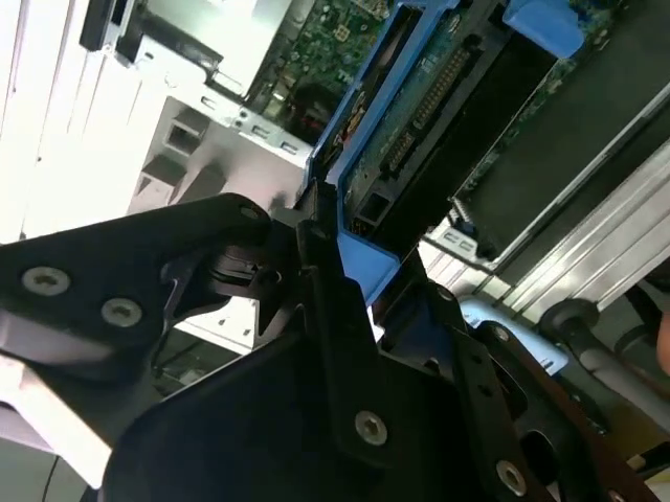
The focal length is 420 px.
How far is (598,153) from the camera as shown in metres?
0.293

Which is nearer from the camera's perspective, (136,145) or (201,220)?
(201,220)

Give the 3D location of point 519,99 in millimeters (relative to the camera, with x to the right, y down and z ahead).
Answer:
(47, -38, 104)

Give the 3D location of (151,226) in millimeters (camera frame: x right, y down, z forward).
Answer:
(-38, -5, 86)

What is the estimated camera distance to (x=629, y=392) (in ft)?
1.701

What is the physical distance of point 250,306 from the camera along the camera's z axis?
0.596m

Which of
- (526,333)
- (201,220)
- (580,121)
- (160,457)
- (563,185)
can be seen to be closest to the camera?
(160,457)

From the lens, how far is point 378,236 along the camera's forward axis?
0.128m

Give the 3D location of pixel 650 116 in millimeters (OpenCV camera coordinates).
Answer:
(213, -89, 275)

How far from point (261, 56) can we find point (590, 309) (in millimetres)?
553

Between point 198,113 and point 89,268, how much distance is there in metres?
0.412

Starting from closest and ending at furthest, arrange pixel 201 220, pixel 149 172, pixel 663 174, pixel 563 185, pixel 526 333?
pixel 201 220
pixel 563 185
pixel 149 172
pixel 663 174
pixel 526 333

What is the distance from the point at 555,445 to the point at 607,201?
506 millimetres

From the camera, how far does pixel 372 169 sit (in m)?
0.129

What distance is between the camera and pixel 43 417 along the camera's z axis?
6.3cm

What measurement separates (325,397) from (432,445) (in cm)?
2.3

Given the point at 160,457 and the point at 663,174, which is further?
the point at 663,174

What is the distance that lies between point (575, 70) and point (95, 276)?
46.3 cm

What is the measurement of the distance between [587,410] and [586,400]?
0.073 metres

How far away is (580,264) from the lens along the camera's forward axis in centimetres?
54.6

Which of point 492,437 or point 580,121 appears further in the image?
point 580,121

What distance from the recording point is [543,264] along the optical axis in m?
0.548

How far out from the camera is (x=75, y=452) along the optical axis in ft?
0.203
